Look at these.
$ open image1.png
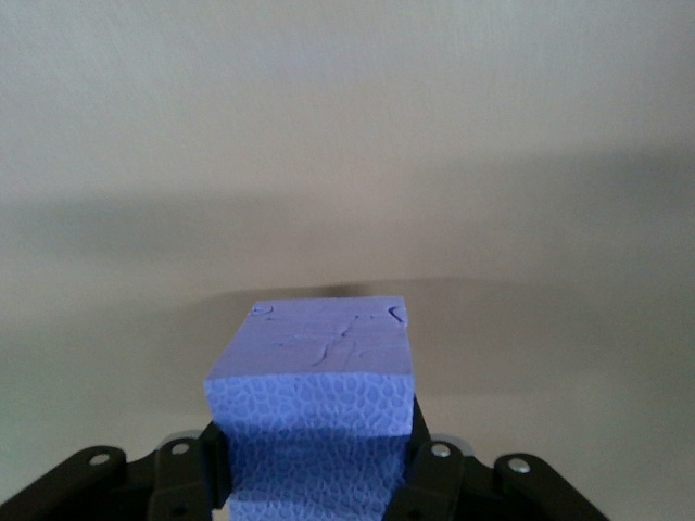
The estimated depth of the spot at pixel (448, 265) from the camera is 20.8 cm.
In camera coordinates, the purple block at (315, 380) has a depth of 11.6 cm.
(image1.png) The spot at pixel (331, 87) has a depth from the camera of 17.8 cm.
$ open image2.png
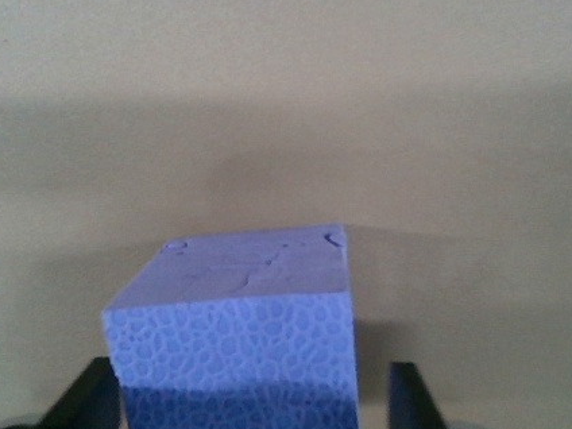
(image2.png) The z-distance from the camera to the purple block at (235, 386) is 12.4 cm.
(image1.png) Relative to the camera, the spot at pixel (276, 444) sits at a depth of 12.3 cm.
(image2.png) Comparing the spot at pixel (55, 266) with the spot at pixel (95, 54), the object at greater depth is the spot at pixel (55, 266).
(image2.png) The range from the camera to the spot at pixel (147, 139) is 16.7 cm.
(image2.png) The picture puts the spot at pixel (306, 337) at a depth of 12.0 cm.
